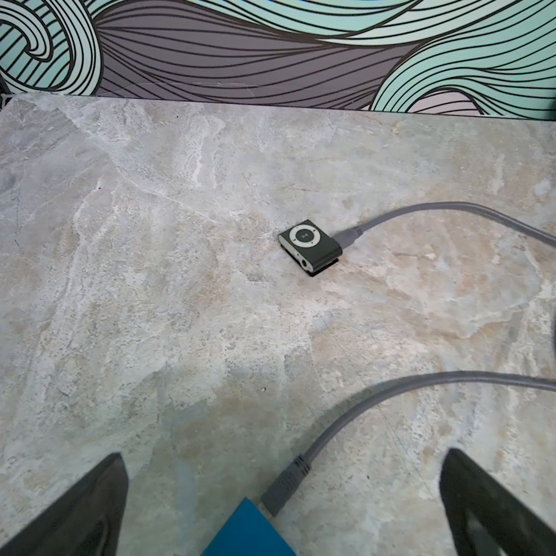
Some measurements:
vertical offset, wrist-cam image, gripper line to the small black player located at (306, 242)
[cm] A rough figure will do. Up by 1 centimetre.
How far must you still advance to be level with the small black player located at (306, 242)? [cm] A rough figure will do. 15 centimetres.
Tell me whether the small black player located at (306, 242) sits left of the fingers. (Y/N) N.
